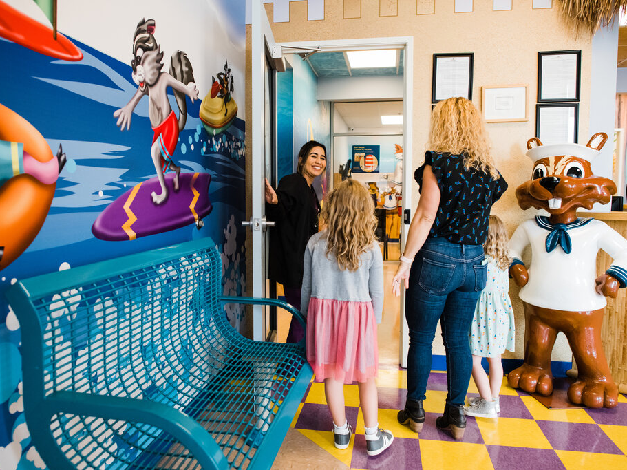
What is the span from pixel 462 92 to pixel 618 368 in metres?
1.93

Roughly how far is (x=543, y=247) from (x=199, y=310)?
6.38 feet

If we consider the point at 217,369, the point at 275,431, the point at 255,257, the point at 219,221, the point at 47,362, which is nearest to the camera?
the point at 47,362

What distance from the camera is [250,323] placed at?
2.96 metres

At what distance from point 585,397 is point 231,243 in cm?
217

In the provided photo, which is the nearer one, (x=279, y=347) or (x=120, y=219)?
(x=120, y=219)

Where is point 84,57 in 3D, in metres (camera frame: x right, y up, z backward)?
(-0.68, 0.52, -1.21)

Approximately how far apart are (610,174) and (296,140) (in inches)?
103

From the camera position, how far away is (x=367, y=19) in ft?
8.96

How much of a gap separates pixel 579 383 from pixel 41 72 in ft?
9.27

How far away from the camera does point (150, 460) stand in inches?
44.2

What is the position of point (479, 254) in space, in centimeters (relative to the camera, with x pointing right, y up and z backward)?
(75, -9, -191)

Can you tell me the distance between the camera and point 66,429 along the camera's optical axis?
3.35ft

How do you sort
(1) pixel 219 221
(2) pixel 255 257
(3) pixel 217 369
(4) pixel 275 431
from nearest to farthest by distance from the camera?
(4) pixel 275 431
(3) pixel 217 369
(2) pixel 255 257
(1) pixel 219 221

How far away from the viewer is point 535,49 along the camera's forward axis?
2.65 metres

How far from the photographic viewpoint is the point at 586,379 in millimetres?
2354

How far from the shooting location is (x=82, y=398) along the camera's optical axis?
3.03ft

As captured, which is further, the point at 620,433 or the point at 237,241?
the point at 237,241

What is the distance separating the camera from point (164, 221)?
5.64ft

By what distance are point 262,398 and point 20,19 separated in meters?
1.25

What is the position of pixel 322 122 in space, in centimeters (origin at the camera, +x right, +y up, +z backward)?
(13, 169, -624)

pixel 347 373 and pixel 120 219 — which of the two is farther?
pixel 347 373

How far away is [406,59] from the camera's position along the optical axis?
2.73 m
